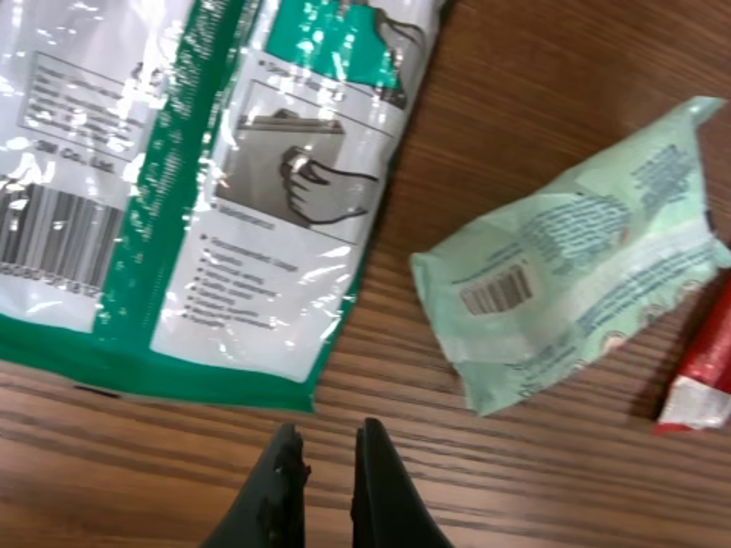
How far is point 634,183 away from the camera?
177 mm

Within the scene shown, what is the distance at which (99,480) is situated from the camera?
0.19 meters

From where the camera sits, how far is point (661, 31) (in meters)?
0.20

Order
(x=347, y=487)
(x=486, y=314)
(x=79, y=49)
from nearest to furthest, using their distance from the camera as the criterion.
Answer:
1. (x=79, y=49)
2. (x=486, y=314)
3. (x=347, y=487)

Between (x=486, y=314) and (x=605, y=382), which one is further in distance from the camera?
(x=605, y=382)

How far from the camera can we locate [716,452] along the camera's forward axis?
27.3 centimetres

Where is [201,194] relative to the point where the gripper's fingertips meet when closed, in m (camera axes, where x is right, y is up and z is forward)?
(-0.046, 0.060, 0.063)

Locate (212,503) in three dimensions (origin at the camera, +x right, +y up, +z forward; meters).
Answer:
(-0.066, -0.098, 0.207)

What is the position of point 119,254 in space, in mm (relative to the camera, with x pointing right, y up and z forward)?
(-80, 6, 156)

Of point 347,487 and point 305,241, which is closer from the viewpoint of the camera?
point 305,241

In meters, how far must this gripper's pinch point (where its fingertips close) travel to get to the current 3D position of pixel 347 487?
0.14

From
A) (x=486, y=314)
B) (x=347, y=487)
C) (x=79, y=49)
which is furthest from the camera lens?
(x=347, y=487)

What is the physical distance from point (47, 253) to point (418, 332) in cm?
13.9

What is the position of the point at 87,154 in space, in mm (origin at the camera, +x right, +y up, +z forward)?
(-86, 37, 146)

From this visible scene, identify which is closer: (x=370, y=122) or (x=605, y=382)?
(x=370, y=122)

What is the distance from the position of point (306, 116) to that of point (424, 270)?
64 mm

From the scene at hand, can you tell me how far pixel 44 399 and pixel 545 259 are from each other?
0.626 feet

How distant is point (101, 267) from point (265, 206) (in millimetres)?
57

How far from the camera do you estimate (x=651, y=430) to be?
0.26 m

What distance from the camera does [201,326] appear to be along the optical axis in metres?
0.17

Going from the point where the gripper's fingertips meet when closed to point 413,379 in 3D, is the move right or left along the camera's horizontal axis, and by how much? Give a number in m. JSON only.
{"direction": "right", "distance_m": 0.028}

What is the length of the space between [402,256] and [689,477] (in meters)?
0.21

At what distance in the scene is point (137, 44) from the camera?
0.14 m

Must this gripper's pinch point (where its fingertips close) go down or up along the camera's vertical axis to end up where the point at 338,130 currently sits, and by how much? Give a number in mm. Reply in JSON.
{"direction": "up", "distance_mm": 81}

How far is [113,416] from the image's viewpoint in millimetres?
186

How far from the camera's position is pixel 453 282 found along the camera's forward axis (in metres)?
0.17

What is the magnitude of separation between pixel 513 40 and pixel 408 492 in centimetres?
17.0
